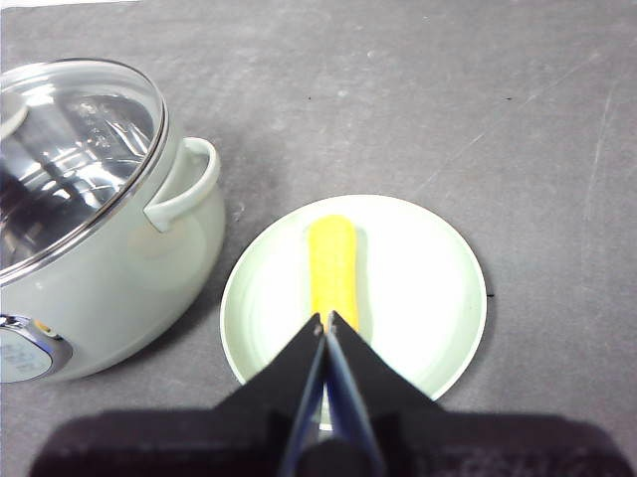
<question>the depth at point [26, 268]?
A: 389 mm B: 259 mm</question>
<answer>B</answer>
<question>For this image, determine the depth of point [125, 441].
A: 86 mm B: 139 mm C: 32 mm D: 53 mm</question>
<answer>D</answer>
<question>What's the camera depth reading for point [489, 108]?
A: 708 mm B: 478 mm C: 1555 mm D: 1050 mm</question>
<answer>B</answer>
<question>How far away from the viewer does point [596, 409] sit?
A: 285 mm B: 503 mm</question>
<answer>A</answer>
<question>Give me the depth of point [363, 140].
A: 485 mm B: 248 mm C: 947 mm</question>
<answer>A</answer>
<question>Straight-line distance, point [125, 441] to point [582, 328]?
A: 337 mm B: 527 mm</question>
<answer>A</answer>
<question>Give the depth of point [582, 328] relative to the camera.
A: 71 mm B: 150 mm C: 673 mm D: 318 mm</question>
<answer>D</answer>
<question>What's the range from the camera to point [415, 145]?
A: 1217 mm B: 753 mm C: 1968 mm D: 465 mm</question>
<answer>D</answer>
